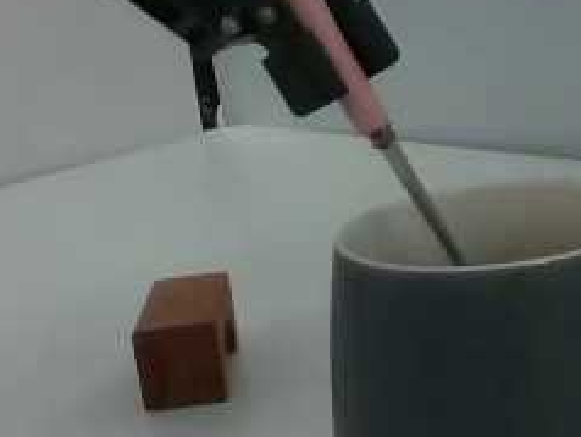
<question>Would it be wrong to say the cup is in the left half of the picture?</question>
<answer>yes</answer>
<question>If a cord tied at the lens exactly reached the cup, would it be too short for the block @ 184,338?</question>
<answer>yes</answer>
<question>Suppose a drawer is sized exactly for the block @ 184,338. Could the cup go in it?</question>
<answer>no</answer>
<question>Imagine walking toward the camera from a point far beyond both objects along its line of sight. Which would you reach first, the cup or the block @ 184,338?</question>
<answer>the block</answer>
<question>If you moved each item into the custom-cut foam slot meant for the other, which would drop in easily, the block @ 184,338 or the cup?</question>
<answer>the block</answer>
<question>If a sideways scanning beam hits the cup after the block @ 184,338, is it travelling toward the left or right?</question>
<answer>right</answer>
